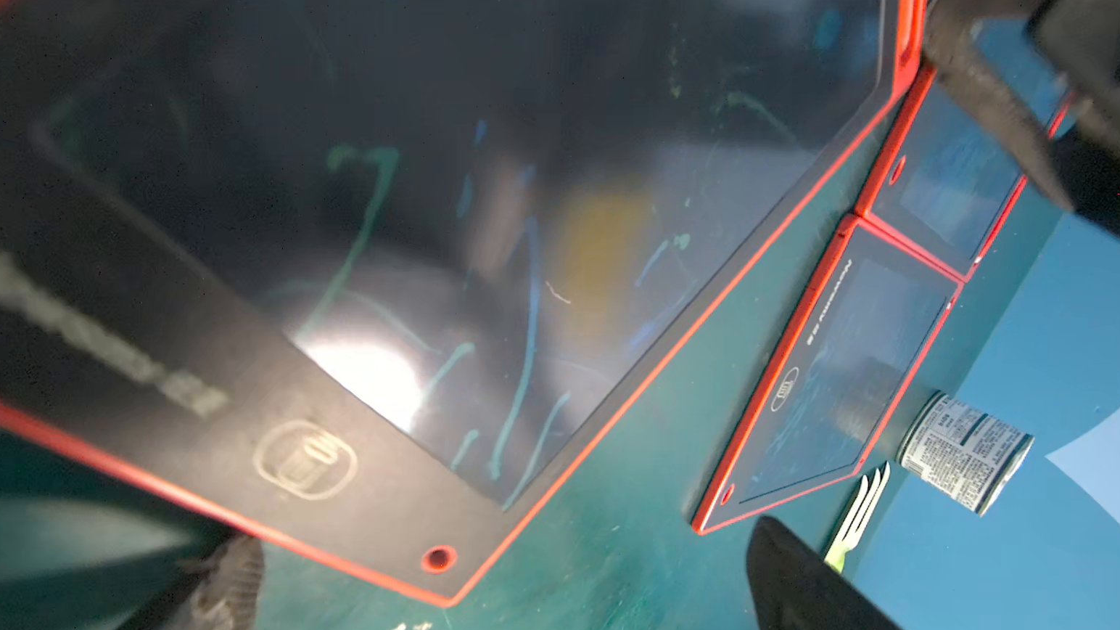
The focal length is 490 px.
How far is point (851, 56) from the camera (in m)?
0.14
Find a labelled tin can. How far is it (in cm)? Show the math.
Location: (965, 451)
Opposite edges: (938, 488), (986, 414)
Apparent size = sqrt((986 - 938)^2 + (488 - 414)^2) = 88 px
Real size: about 6.7 cm
Distance from the camera = focal length * real size / apparent size = 490 * 6.7 / 88 = 37.3 cm
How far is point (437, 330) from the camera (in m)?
0.10
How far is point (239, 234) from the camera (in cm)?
7.1
